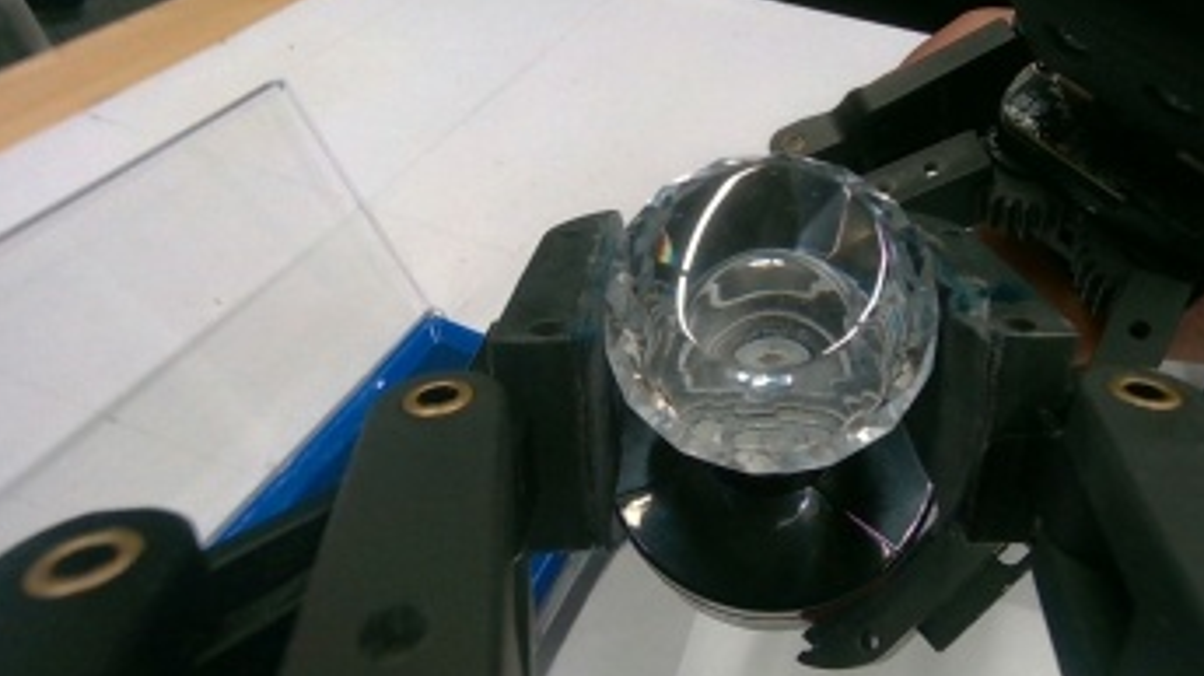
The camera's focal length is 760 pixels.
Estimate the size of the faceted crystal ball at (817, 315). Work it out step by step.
Physical size: about 3.9 cm
Endpoints: (610, 315), (936, 315)
Size in the image = 936 - 610 = 326 px
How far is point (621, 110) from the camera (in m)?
0.38
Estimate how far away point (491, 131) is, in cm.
35.7
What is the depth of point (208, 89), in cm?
36.0
